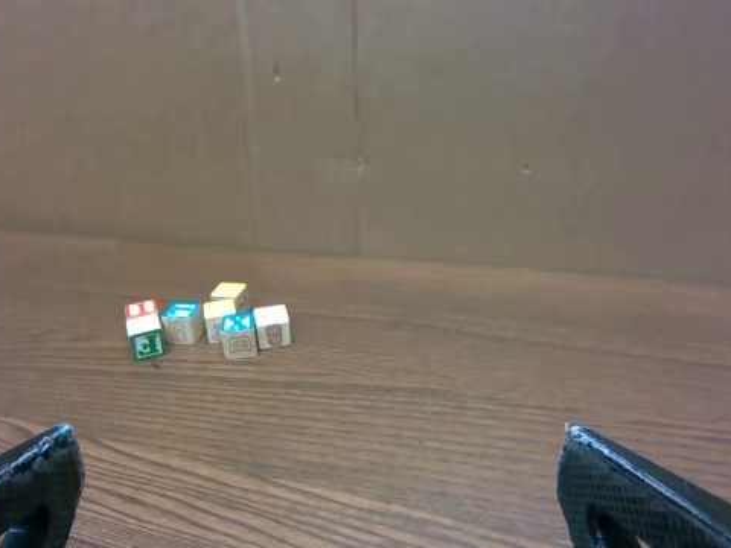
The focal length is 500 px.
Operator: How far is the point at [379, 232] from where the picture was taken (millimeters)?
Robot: 646 millimeters
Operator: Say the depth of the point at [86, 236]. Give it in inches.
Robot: 30.3 inches
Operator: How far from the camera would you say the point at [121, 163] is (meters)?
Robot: 0.701 meters
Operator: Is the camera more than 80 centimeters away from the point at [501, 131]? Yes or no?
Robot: no
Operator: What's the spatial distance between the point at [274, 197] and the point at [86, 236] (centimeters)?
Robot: 35.6 centimeters
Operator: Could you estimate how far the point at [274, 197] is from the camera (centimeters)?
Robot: 66.0 centimeters
